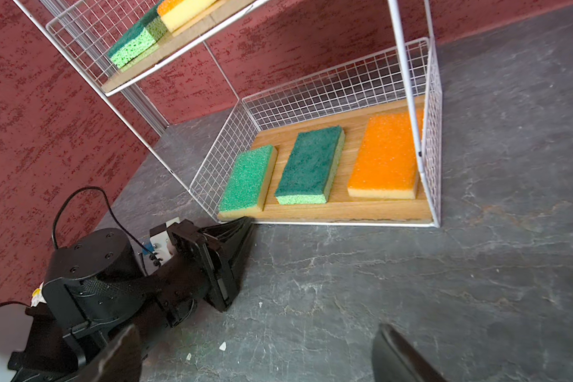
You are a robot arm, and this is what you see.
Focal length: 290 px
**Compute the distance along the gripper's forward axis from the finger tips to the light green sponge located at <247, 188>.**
323 mm.

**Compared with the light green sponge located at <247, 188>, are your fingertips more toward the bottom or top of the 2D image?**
Bottom.

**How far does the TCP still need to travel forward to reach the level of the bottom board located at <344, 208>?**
226 mm.

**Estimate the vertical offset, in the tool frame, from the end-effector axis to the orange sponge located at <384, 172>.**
Down: 50 mm.

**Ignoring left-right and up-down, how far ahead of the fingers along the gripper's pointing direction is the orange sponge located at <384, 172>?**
224 mm.

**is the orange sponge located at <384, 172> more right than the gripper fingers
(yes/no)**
Yes.

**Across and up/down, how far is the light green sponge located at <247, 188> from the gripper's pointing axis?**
Left: 4 mm, down: 122 mm.

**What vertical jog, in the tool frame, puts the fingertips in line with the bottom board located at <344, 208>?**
Down: 95 mm.

